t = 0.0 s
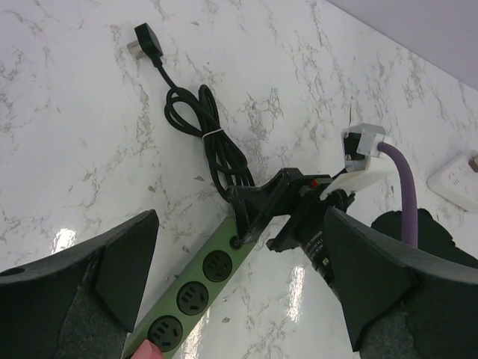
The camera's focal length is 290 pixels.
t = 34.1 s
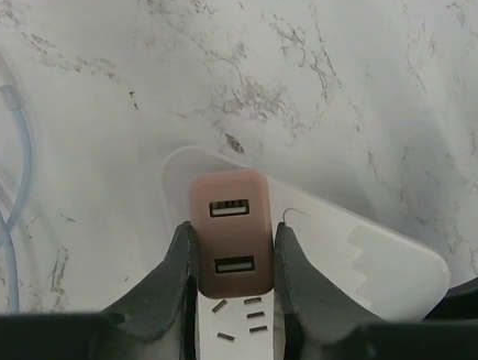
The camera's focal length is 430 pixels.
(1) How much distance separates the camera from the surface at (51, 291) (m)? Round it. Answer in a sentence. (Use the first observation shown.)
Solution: Measured from the camera, the surface at (51, 291) is 0.07 m away.
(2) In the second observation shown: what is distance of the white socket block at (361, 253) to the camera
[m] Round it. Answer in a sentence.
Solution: Along the camera's viewing axis, the white socket block at (361, 253) is 0.19 m out.
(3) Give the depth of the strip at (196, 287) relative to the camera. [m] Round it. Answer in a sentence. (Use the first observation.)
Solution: Measured from the camera, the strip at (196, 287) is 0.33 m away.
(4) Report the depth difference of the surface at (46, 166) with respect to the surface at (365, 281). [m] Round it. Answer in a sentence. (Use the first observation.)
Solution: Along the optical axis, the surface at (46, 166) is offset behind the surface at (365, 281) by 0.22 m.
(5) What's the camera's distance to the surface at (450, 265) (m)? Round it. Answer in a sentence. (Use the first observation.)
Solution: Relative to the camera, the surface at (450, 265) sits at a depth of 0.08 m.
